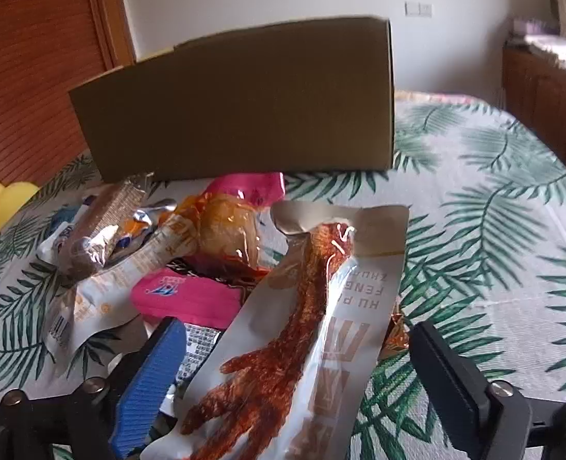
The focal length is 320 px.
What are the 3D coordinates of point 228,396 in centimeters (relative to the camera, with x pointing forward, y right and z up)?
(10.6, -2.1, -6.2)

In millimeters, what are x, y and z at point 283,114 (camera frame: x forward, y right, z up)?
(233, 0, 88)

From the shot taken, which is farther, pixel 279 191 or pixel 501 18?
pixel 501 18

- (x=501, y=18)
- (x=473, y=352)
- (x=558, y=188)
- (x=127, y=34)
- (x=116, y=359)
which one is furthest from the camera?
(x=127, y=34)

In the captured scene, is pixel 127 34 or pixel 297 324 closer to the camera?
pixel 297 324

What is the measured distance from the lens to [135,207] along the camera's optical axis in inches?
8.63

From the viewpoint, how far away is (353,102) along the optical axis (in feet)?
0.71

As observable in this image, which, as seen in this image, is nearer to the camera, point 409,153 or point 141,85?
point 141,85

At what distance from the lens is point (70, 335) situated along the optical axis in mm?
144

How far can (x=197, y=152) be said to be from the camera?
270mm

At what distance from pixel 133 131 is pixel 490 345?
1.033ft

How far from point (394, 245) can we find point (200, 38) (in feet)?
1.45

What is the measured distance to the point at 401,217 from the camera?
13.7cm

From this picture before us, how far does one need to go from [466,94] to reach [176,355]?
89.45 inches

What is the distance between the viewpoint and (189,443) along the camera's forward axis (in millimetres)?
97

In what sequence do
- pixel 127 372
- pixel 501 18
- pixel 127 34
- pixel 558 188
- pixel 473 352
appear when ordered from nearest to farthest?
pixel 127 372, pixel 473 352, pixel 558 188, pixel 501 18, pixel 127 34

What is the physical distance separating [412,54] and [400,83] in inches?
8.71

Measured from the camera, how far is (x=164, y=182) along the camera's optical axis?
300mm

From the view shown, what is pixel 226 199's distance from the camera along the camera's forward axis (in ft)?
0.61

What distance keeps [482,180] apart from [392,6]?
1896 mm

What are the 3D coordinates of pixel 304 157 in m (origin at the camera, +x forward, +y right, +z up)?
(0.255, 0.018, 0.059)

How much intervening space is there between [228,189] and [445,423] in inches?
6.84

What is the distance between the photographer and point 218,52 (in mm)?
205
